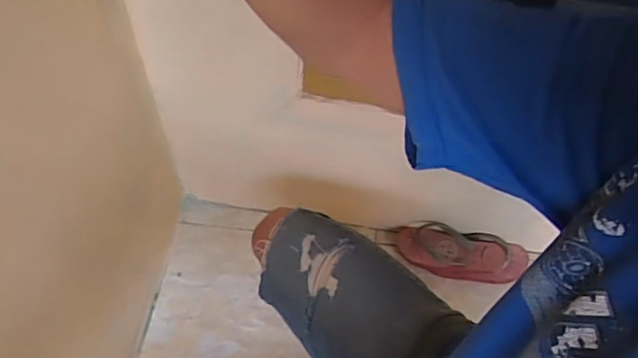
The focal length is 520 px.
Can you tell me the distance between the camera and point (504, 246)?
0.978 m

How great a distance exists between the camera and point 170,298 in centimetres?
93.9

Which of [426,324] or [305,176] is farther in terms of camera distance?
[305,176]

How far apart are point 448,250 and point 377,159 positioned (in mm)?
228

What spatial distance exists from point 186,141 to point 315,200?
26.8 centimetres

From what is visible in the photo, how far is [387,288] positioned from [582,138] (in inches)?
16.06

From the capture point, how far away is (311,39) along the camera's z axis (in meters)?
0.311

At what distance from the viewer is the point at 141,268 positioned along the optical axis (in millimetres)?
929

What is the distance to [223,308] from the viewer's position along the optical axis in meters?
0.939

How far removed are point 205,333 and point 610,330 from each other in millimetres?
760

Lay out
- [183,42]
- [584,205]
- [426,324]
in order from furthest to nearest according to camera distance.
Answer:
1. [183,42]
2. [426,324]
3. [584,205]

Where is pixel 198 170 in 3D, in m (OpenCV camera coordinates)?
(-0.222, -0.016, 0.952)

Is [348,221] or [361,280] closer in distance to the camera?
[361,280]

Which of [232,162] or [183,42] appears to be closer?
[183,42]

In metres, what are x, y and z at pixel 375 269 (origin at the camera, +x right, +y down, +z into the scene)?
(0.074, 0.118, 0.672)

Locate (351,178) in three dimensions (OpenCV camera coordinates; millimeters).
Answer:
(61, -1, 950)

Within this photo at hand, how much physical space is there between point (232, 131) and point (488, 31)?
2.041 ft

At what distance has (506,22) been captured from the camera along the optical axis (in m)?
0.312

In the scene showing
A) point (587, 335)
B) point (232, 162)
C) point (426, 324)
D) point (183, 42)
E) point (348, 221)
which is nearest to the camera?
point (587, 335)

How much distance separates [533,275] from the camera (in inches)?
12.35

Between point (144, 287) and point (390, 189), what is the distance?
48.3 cm

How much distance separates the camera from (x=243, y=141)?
89.9cm

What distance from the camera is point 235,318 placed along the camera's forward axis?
92.5 cm
